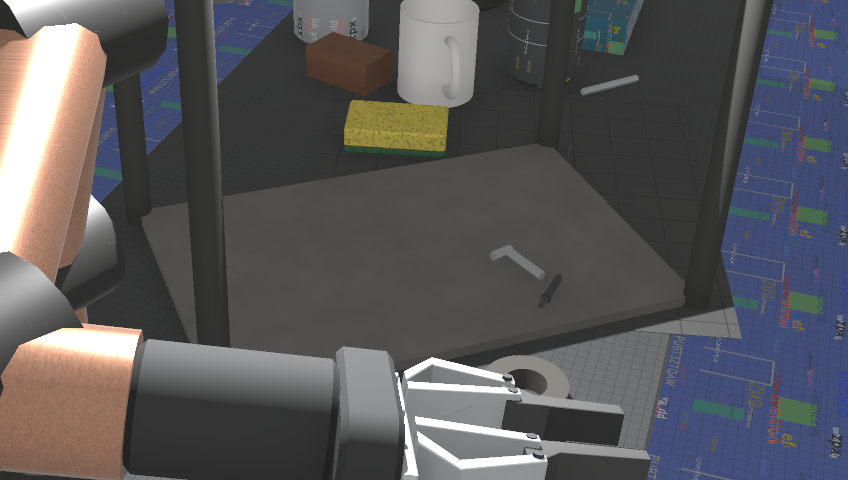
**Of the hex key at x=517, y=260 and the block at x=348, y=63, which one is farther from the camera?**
The block.

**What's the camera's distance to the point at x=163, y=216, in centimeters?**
108.4 centimetres.

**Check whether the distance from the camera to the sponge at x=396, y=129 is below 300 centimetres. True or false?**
True.

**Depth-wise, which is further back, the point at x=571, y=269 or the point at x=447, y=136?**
The point at x=447, y=136.

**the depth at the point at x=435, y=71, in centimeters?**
126.9 centimetres.

